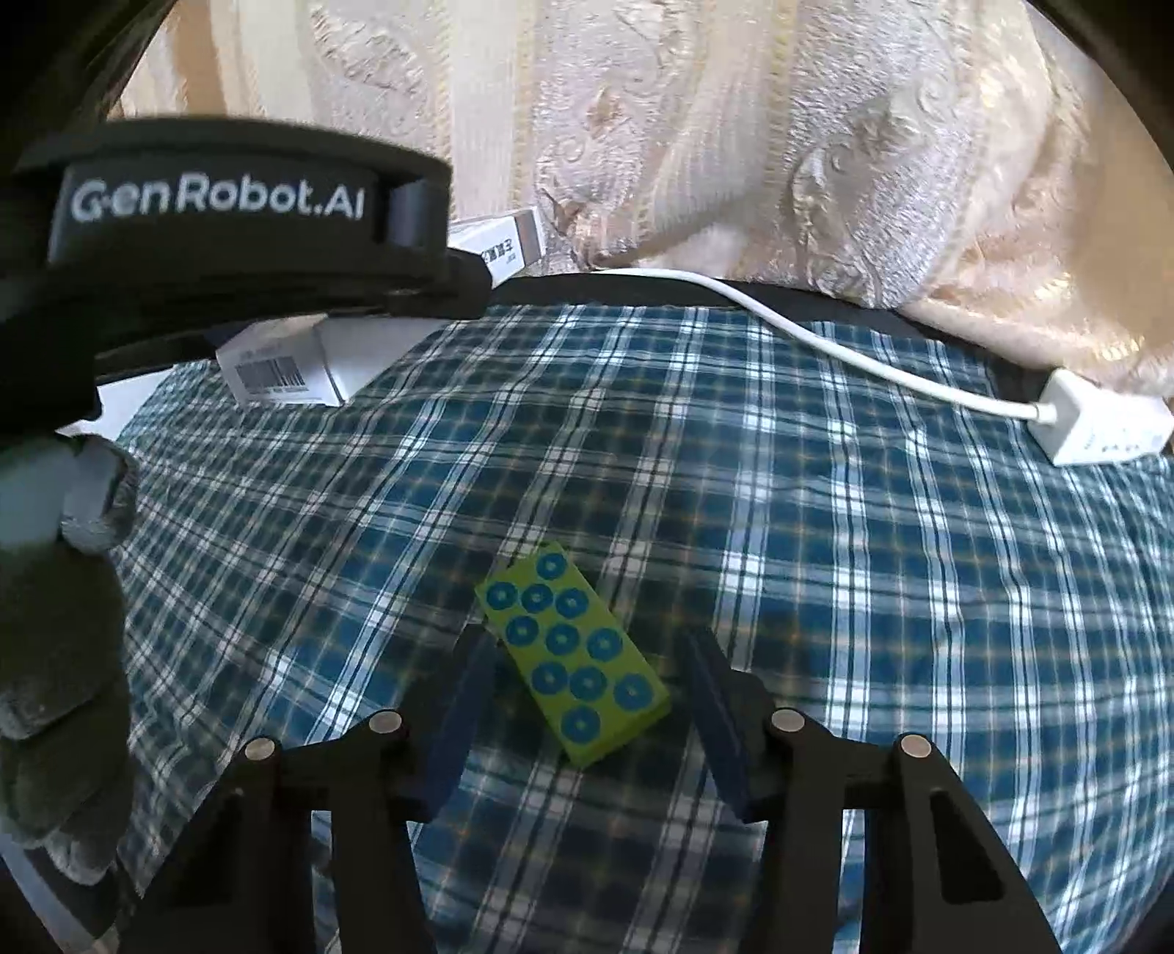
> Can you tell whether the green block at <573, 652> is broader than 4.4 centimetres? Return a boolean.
False
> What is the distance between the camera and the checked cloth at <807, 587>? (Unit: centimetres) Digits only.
13.2
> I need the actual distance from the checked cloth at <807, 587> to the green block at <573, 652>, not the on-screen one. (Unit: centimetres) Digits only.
7.7
